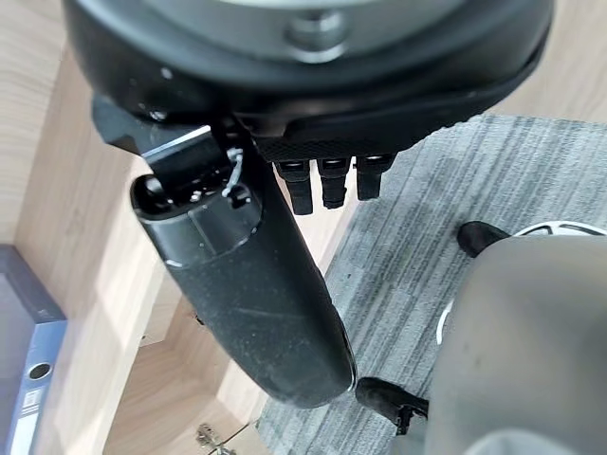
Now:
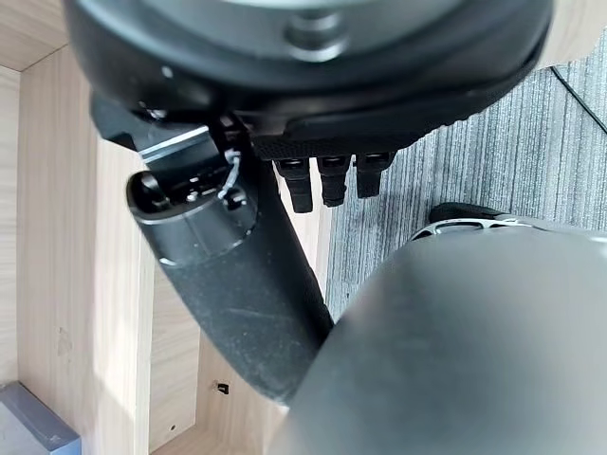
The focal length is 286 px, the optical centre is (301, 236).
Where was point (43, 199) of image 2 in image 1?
hidden
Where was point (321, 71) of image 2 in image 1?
on the gripper
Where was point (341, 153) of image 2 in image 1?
on the gripper
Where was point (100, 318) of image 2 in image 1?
[123, 214]
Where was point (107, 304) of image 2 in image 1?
hidden
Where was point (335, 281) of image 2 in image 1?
[340, 258]
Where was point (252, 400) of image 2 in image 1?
hidden
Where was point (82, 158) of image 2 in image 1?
hidden
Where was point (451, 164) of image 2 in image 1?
[502, 187]
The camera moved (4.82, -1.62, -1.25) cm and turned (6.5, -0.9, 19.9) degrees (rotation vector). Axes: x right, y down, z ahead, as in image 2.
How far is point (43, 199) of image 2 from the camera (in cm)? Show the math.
In image 1: hidden, so can't triangulate
Depth: about 39.8 cm
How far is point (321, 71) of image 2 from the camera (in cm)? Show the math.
In image 1: it moves with the camera, so can't triangulate
Depth: about 4.6 cm
